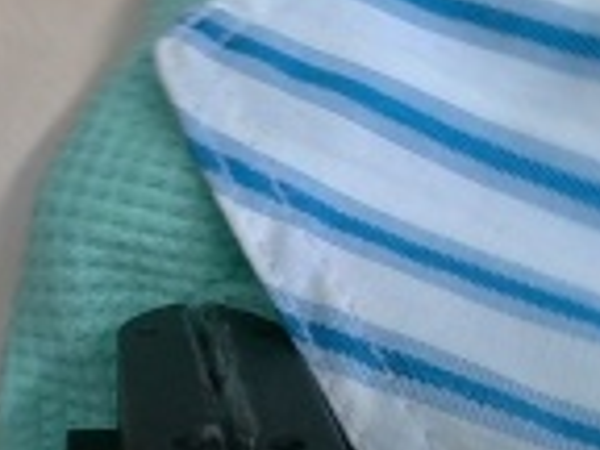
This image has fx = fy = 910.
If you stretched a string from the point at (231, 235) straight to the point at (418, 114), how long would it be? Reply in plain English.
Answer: Best guess: 2.9 centimetres.
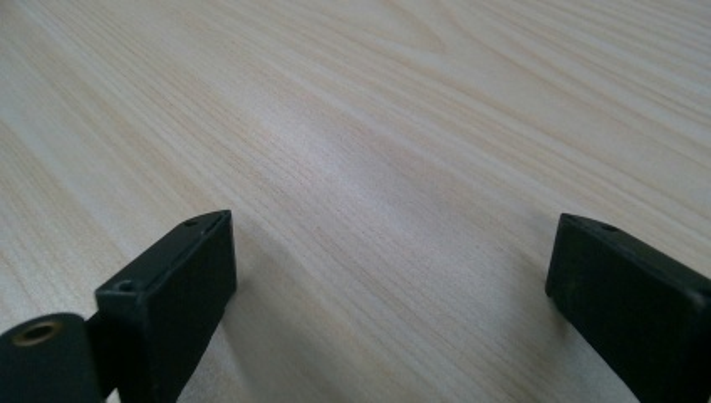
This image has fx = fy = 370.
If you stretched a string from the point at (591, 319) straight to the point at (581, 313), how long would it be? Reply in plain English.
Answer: Best guess: 0.3 centimetres.
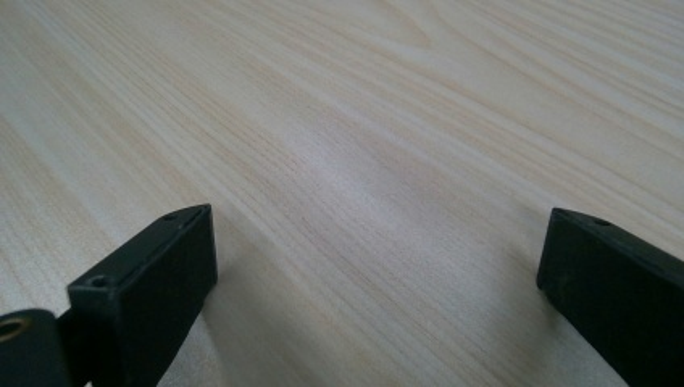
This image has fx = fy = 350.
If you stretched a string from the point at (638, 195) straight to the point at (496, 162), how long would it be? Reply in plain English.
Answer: Best guess: 4.5 centimetres.
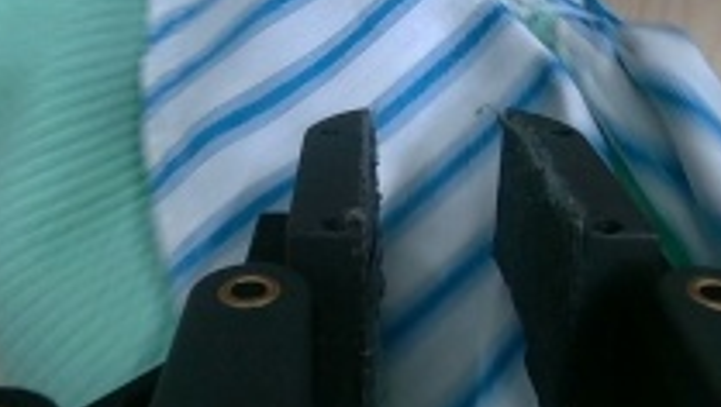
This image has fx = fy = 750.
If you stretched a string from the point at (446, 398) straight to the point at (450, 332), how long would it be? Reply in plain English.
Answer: Best guess: 0.8 centimetres.
